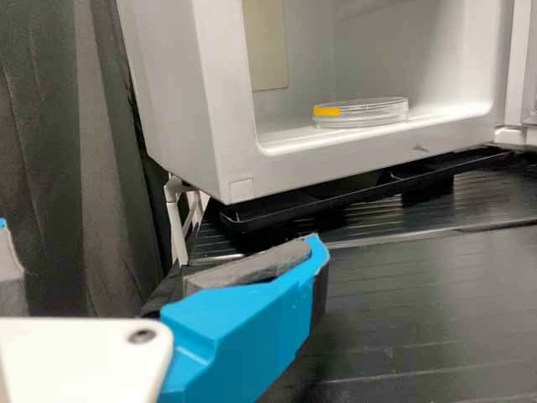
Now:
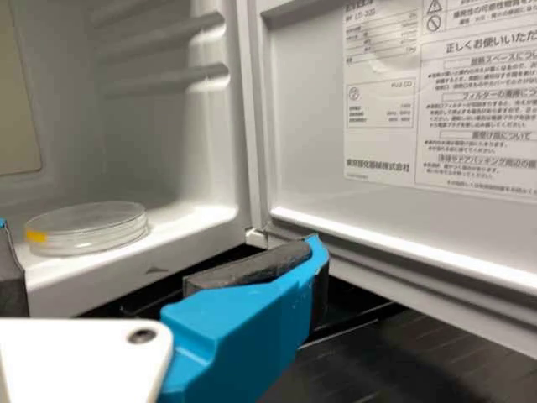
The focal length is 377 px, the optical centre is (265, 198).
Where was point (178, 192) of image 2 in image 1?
[414, 99]
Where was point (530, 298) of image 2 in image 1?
out of view
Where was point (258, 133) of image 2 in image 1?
[532, 17]
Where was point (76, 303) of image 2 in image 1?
[360, 163]
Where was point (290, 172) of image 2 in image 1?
out of view
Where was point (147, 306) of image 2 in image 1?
[411, 178]
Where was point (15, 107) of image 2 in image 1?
[271, 29]
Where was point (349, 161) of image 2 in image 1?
out of view
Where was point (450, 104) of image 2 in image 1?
out of view
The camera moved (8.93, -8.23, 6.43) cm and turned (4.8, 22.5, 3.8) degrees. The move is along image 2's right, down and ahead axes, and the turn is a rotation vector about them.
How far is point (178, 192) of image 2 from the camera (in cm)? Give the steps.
Same point in image 1: (414, 99)
Lens distortion: small
With the camera's turn undone = (414, 99) rotated by (-4.8, -22.5, -3.8) degrees = (253, 134)
Parallax in x = 253 - 178 = 75 px
Pixels from centre = 253 - 265 = -12 px
Depth = (focal length * move right - pixels from centre * move ahead) / parallax = (377 * 8.93 - (-12) * 6.43) / 75 = (3366.61 - (-77.16)) / 75 = 3443.77 / 75 = 45.9 cm
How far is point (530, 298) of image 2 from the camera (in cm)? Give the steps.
Same point in image 1: out of view, so can't triangulate
Estimated depth ~ 19.7 cm
